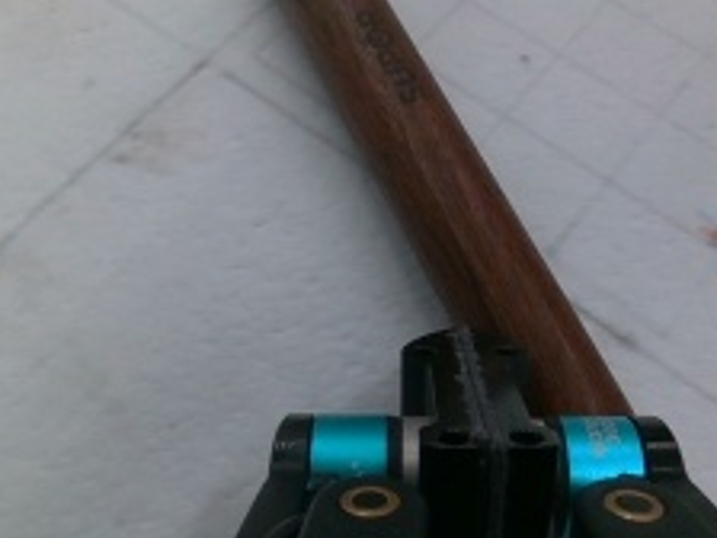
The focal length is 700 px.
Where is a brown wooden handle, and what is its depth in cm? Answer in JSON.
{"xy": [488, 270], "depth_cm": 9.2}
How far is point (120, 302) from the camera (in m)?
0.118
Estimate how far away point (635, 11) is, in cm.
14.5
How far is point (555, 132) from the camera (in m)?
0.133
